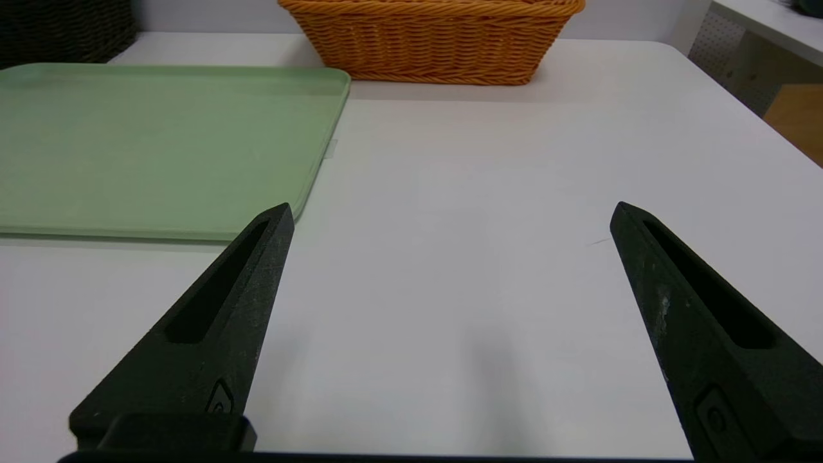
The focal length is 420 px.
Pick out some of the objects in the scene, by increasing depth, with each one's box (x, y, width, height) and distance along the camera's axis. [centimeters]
green tray: [0, 64, 350, 177], 34.1 cm
orange wicker basket: [278, 0, 306, 85], 40.4 cm

